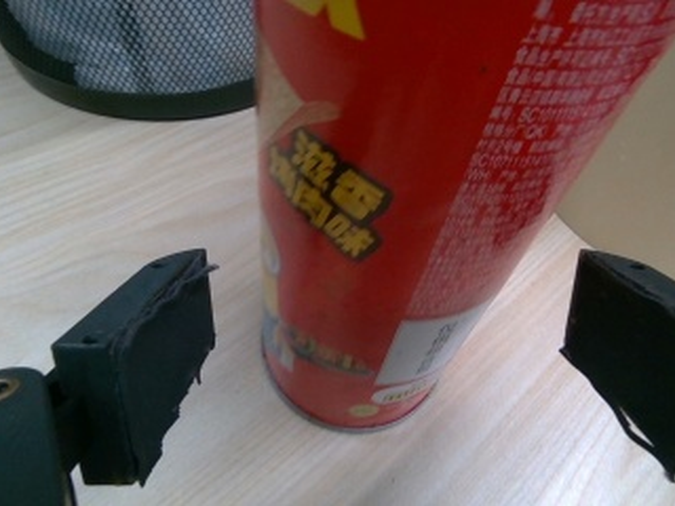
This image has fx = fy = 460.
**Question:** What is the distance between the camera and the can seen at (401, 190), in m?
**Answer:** 0.072 meters from the camera.

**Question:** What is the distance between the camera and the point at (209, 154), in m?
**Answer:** 0.237 meters from the camera.

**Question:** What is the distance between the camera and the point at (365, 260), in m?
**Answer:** 0.086 meters from the camera.

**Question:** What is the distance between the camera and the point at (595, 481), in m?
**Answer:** 0.154 meters from the camera.

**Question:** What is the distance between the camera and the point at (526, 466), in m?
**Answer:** 0.155 meters from the camera.

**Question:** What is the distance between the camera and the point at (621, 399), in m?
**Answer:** 0.078 meters from the camera.

